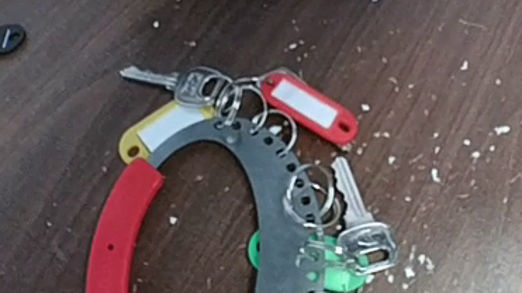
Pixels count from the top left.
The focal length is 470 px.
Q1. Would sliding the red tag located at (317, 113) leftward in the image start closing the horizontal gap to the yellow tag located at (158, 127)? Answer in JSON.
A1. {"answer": "yes"}

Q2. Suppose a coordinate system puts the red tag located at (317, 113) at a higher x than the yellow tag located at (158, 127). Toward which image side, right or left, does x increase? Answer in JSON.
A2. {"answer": "right"}

